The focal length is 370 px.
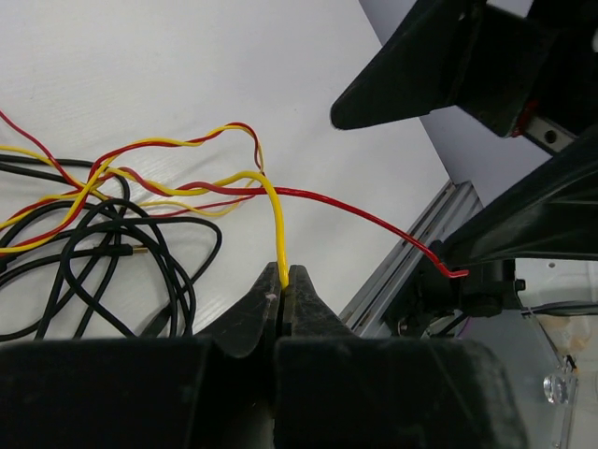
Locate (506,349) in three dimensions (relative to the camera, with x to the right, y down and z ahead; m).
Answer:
(0.394, 0.229, 0.696)

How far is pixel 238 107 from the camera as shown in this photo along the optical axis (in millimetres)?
417

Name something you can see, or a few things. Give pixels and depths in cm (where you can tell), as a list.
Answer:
- long black cable [93, 253]
- glossy red wire [374, 217]
- thin yellow wire [280, 235]
- plain white counter [187, 65]: 38.5 cm

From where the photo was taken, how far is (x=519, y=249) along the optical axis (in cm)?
12.9

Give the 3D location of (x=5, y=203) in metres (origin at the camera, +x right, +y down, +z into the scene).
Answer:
(-0.214, -0.019, 0.261)

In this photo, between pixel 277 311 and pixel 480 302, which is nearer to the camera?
pixel 277 311

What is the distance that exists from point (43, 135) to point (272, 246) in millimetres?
228

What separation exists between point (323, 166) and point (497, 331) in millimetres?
483

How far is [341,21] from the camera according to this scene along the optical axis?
0.588m

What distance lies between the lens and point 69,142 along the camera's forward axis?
0.297 m

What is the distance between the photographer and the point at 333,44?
56.0 cm

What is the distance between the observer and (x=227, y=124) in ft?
1.304

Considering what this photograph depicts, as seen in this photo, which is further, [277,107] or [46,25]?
[277,107]

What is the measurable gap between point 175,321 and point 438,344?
30.8cm

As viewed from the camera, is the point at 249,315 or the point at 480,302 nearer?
the point at 249,315

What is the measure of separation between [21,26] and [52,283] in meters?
0.210

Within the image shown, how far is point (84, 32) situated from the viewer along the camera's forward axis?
1.064 ft

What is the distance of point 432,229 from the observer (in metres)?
0.623
